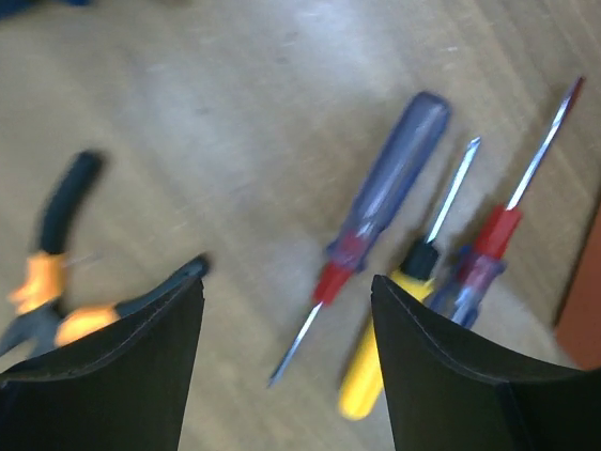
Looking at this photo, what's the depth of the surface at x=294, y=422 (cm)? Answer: Roughly 23.4 centimeters.
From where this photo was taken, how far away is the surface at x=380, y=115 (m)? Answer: Roughly 0.185 meters.
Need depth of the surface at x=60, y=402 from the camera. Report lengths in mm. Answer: Roughly 62 millimeters.
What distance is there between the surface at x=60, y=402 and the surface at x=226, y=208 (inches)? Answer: Roughly 5.8 inches.
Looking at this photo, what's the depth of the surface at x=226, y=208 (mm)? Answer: Roughly 206 millimeters.
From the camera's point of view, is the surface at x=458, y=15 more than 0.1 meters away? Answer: Yes.
